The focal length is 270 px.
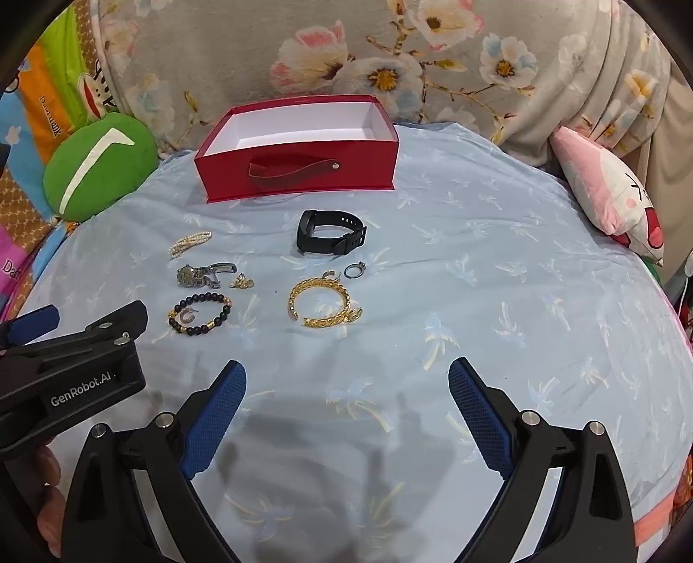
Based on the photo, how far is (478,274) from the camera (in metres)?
0.293

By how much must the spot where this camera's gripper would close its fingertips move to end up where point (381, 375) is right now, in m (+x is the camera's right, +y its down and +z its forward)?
(0.026, 0.032, 0.081)

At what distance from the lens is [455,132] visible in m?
0.549

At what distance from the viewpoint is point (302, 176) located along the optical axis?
1.227ft

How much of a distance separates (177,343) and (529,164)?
867 millimetres

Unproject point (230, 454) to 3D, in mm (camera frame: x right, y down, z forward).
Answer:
(-88, 122, 160)

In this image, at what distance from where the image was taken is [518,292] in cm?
27.5

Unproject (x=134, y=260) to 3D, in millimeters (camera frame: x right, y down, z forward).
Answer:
(-320, -47, 307)

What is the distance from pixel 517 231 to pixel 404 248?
0.216m

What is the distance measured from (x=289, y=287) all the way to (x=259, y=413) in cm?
13.3

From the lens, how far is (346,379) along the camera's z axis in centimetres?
20.8

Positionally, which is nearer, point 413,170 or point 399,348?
point 399,348

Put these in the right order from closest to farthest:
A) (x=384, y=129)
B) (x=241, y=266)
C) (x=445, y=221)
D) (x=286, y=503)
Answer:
(x=286, y=503) → (x=241, y=266) → (x=445, y=221) → (x=384, y=129)

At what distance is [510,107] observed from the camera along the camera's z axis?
47.6 centimetres

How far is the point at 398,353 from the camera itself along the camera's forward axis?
22.5cm

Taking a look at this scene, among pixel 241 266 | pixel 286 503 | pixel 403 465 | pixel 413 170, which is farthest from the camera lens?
pixel 413 170

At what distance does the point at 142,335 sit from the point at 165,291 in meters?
0.064

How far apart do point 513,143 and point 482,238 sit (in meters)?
0.451

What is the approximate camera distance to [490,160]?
51.5cm

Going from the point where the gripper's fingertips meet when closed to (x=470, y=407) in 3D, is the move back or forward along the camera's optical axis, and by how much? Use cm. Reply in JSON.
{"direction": "back", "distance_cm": 4.1}

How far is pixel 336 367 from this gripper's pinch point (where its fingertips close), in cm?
9.0

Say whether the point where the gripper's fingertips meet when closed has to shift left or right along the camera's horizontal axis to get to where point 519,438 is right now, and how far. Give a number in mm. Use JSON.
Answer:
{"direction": "right", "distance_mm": 52}

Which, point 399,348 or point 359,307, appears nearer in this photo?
point 399,348

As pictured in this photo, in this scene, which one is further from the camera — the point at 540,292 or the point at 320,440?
the point at 540,292

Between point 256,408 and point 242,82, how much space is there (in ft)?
2.174

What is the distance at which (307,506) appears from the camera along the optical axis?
0.457 ft

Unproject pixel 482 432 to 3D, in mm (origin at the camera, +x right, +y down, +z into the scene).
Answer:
(47, 49, 76)
